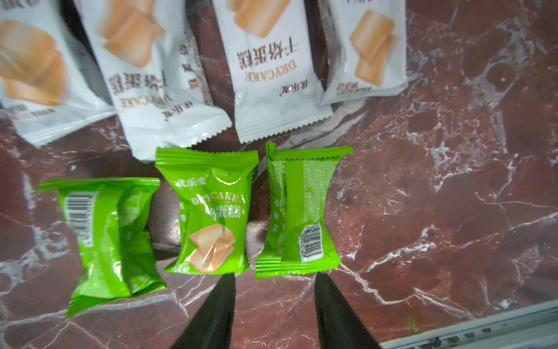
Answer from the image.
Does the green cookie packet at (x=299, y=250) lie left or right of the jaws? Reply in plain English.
With the gripper as reference, the green cookie packet at (x=299, y=250) sits to the right.
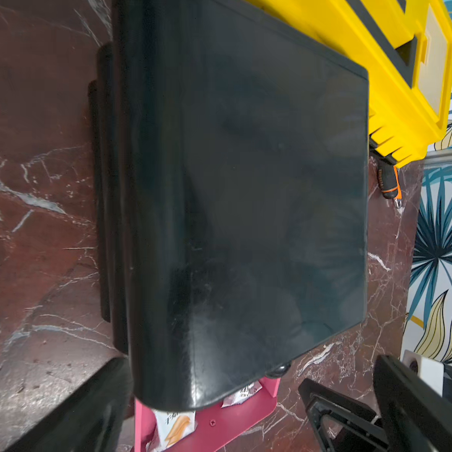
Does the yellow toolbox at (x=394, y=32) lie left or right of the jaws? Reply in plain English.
With the gripper as reference, the yellow toolbox at (x=394, y=32) sits to the right.
